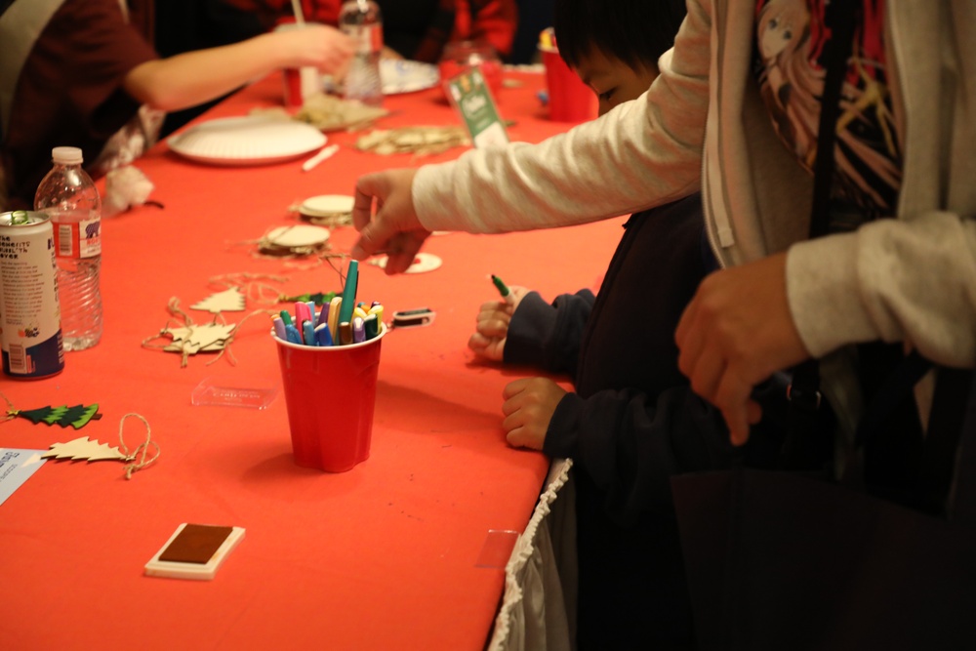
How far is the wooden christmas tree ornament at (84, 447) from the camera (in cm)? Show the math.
Endpoints: (43, 453), (127, 458)
Physical size ≈ 8.2 cm
Apparent size = √((127 - 43)² + (458 - 453)²) = 84 px
Focal length ≈ 920 px
Distance from the camera = focal length × physical size / apparent size = 920 × 8.2 / 84 = 89.8 cm
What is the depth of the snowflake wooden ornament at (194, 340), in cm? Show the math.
Endpoints: (163, 331), (235, 324)
Physical size ≈ 8.9 cm
Apparent size = √((235 - 163)² + (331 - 324)²) = 72 px
Distance from the camera = focal length × physical size / apparent size = 920 × 8.9 / 72 = 113.7 cm
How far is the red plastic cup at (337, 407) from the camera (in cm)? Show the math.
Endpoints: (332, 346), (332, 473)
Physical size ≈ 11.7 cm
Apparent size = 473 - 346 = 127 px
Distance from the camera = focal length × physical size / apparent size = 920 × 11.7 / 127 = 84.8 cm
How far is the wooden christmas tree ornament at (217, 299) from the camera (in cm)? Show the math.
Endpoints: (190, 306), (245, 301)
Physical size ≈ 7.5 cm
Apparent size = √((245 - 190)² + (306 - 301)²) = 55 px
Distance from the camera = focal length × physical size / apparent size = 920 × 7.5 / 55 = 125.5 cm
